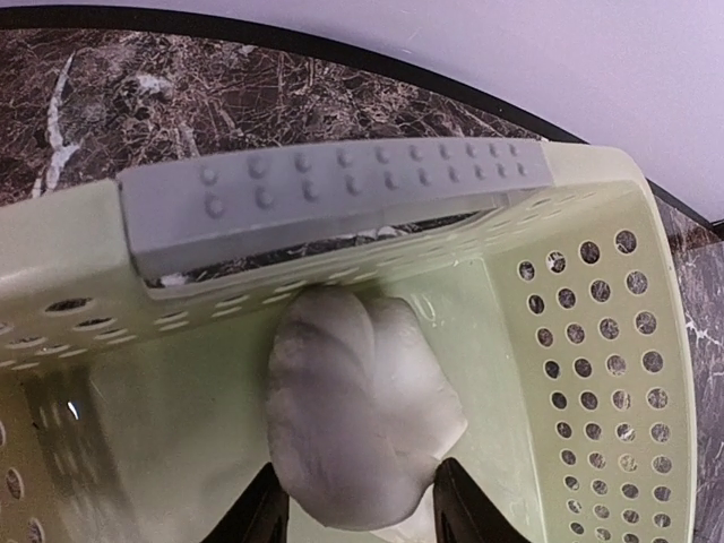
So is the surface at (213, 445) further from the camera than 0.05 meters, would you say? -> Yes
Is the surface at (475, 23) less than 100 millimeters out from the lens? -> No
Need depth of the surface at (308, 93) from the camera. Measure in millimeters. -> About 151 millimeters
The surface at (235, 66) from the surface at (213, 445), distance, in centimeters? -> About 14.2 centimeters
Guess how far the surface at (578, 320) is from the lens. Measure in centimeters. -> About 13.0 centimeters
